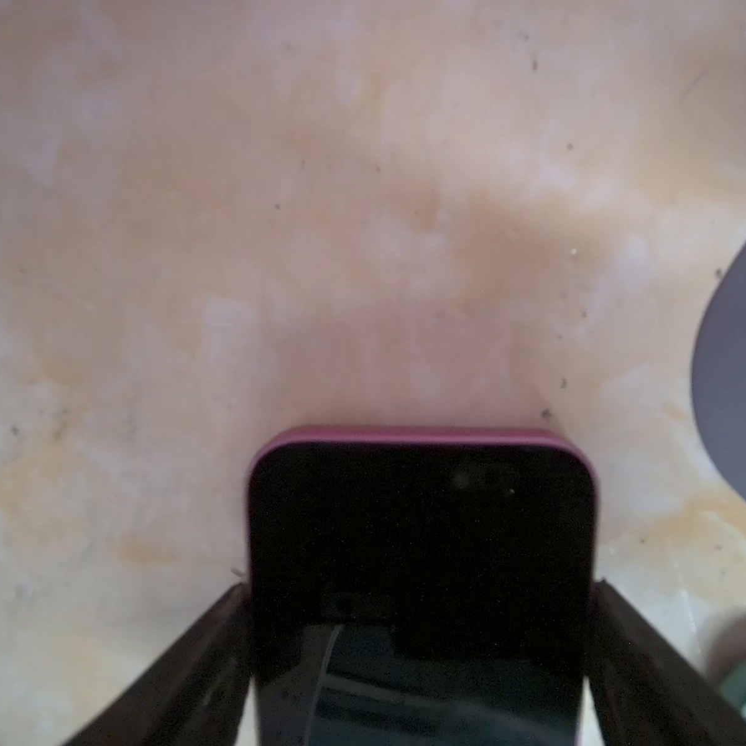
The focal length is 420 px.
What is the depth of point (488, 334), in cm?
9.1
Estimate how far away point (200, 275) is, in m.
0.090
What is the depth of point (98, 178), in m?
0.087
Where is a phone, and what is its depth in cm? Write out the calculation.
Pixel: (420, 537)
Opposite edges: (250, 586), (590, 586)
Size in pixels = 590 - 250 = 340 px
Actual size: about 7.0 cm
Distance from the camera = focal length * actual size / size in pixels = 420 * 7.0 / 340 = 8.6 cm
